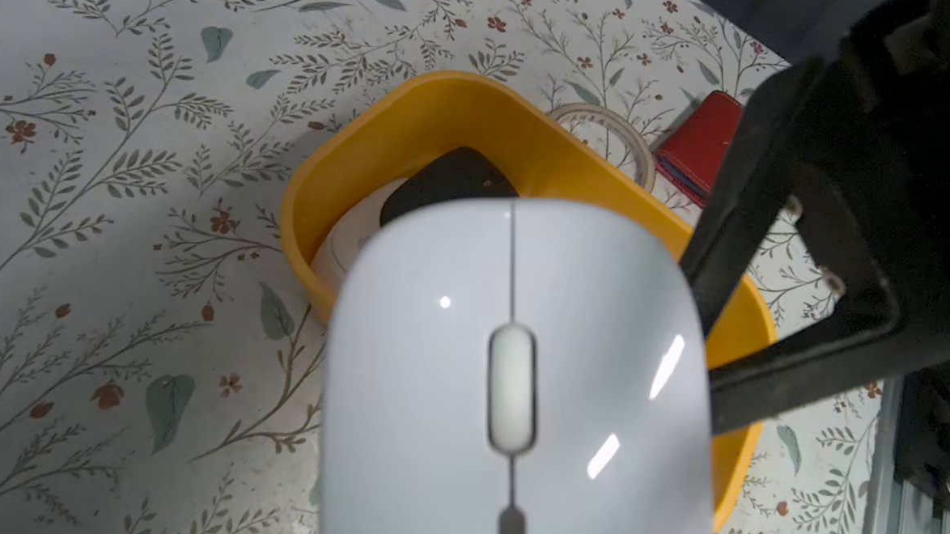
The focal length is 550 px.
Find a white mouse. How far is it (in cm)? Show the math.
Pixel: (516, 518)
Edges: (322, 471), (710, 471)
Size in the image = 710 - 322 = 388 px
Actual size ≈ 5.3 cm
Distance from the camera = focal length · actual size / size in the image = 550 · 5.3 / 388 = 7.5 cm
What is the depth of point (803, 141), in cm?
11.0
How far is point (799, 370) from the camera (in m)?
0.109
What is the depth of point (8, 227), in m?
0.267
